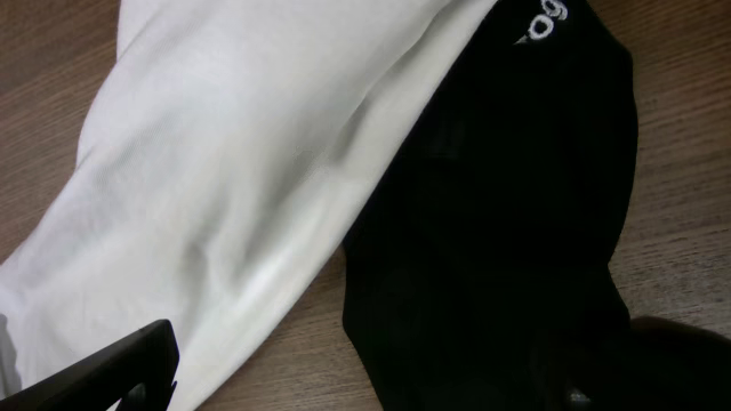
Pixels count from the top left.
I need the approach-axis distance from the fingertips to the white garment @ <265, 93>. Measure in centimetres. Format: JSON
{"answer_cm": 10.0}
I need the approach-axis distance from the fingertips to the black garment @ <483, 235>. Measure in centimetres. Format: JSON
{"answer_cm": 7.8}
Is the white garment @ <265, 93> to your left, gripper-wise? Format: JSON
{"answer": true}
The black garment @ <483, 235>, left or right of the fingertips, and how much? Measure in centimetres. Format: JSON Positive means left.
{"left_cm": -5.6}
